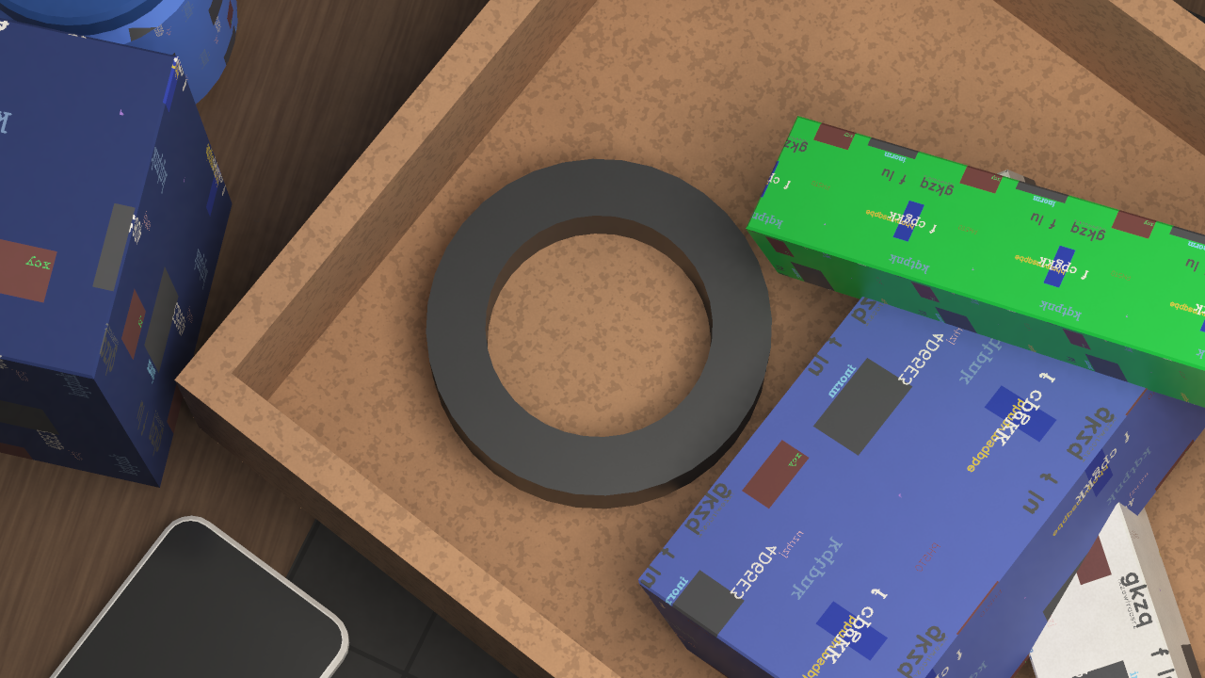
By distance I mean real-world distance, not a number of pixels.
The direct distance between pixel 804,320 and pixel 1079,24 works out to 0.14 metres.
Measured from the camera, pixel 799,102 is 1.31 metres away.
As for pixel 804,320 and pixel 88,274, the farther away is pixel 804,320.
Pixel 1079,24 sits 1.28 metres from the camera.
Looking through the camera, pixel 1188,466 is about 1.28 metres away.
